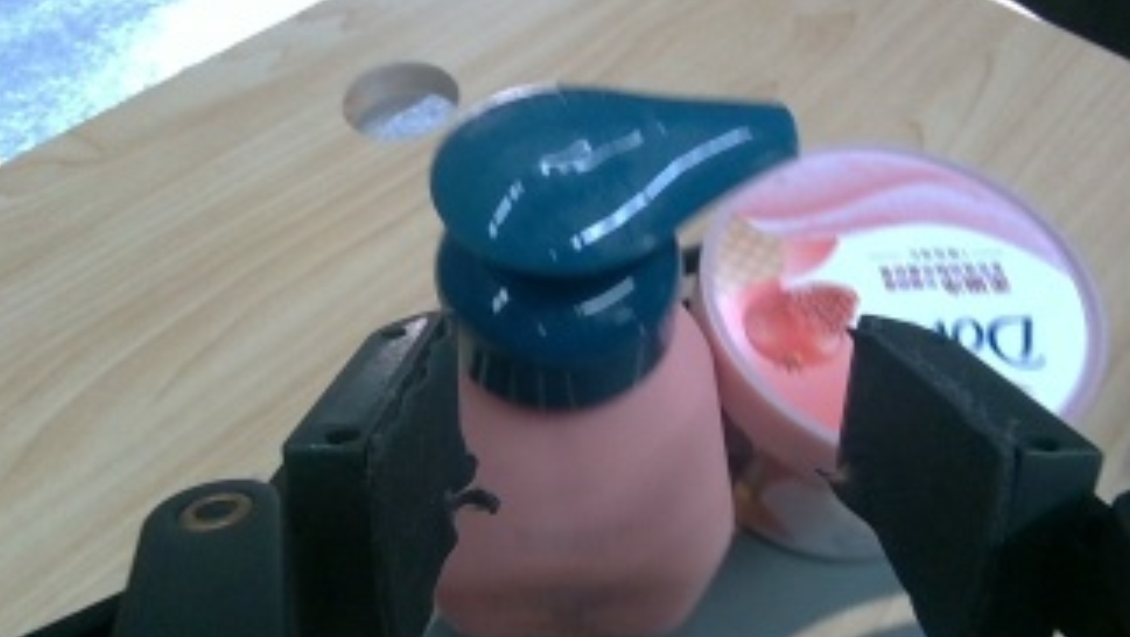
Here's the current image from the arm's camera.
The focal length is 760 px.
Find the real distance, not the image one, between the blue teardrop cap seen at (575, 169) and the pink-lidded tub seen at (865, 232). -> 12 centimeters.
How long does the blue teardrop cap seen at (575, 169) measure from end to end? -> 4 centimeters.
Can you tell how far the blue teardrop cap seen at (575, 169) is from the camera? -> 10 centimeters.
